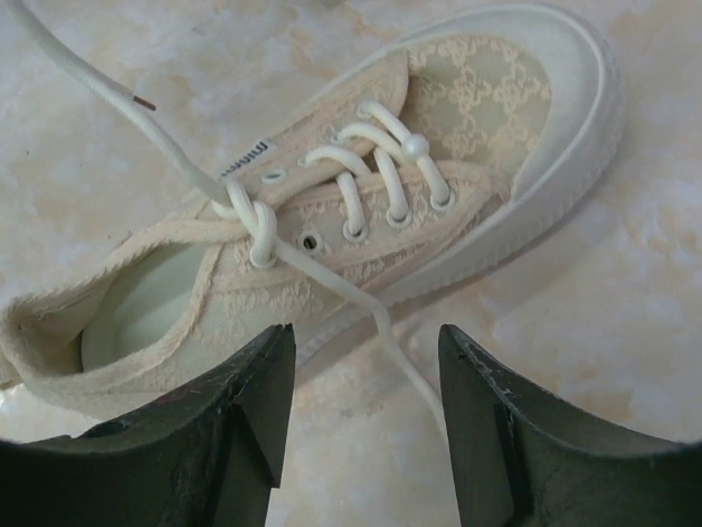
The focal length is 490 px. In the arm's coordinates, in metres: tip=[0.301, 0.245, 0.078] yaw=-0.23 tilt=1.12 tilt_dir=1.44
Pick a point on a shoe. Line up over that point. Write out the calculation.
Shoe: at (443, 151)
Spot straight below the gripper: (394, 354)
Gap right in the picture ≈ 0.025 m
Gap up in the picture ≈ 0.072 m
Picture right, in the arm's axes = (cos(yaw), sin(yaw)) = (cos(-0.23), sin(-0.23)) = (0.974, -0.228)
Picture up, in the arm's axes = (-sin(yaw), cos(yaw)) = (0.228, 0.974)
Move = gap right · picture right + gap up · picture up = 0.025 · (0.974, -0.228) + 0.072 · (0.228, 0.974) = (0.041, 0.064) m
Target = tip + move = (0.301, 0.245) + (0.041, 0.064) = (0.342, 0.309) m
Length of the move = √(0.041² + 0.064²) = 0.076 m
Already lined up (within 0.02 m)? 0.076 ≥ 0.02, so no
